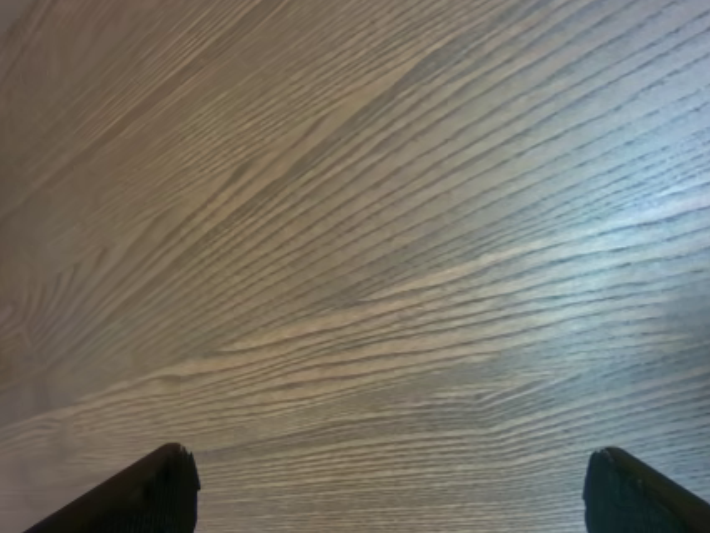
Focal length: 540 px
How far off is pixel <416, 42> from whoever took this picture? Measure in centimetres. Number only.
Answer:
31.4
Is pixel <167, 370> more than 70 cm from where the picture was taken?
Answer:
no
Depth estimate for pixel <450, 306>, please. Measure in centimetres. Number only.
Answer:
31.0
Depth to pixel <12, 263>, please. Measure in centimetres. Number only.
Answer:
59.2
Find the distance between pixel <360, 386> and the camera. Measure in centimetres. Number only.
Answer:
34.9
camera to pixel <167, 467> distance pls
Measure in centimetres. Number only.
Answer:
8.6
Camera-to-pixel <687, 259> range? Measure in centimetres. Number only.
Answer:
24.1
